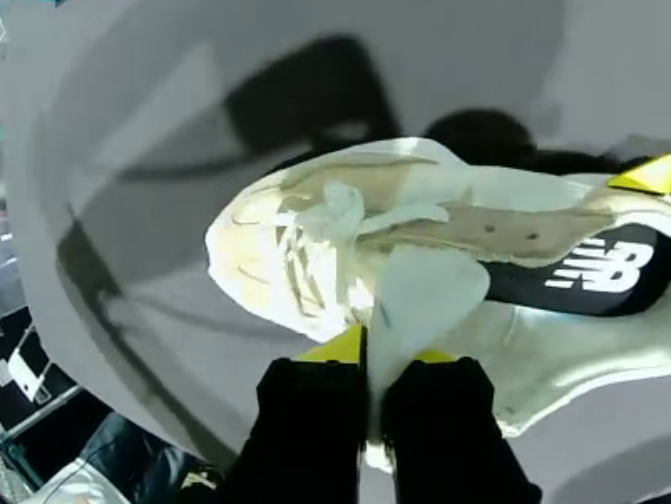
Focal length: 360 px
What depth does the camera see the black insole near (604, 275) at? 5.7 inches
Tell me how far it is between the black insole near (604, 275) and the point at (218, 124). 10.4 inches
10 inches — is the point at (626, 233) closer than that to the camera? yes
Depth of the point at (559, 426) from the viewer? 8.9 inches
i need the depth for the point at (260, 108) 8.7 inches
